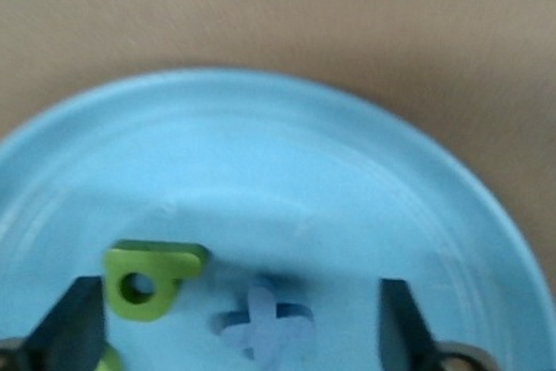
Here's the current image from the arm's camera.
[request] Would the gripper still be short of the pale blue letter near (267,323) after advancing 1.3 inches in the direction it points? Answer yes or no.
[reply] No
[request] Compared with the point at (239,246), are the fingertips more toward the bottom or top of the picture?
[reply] Bottom
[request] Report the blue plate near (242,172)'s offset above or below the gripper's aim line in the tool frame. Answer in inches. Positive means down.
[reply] -1.6
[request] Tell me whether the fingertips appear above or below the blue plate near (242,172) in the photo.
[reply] Below
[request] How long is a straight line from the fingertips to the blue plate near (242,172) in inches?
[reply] 1.7
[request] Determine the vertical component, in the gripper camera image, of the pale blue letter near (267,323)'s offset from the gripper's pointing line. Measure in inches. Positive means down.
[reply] +0.3
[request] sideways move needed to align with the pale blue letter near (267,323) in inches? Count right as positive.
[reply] +0.3
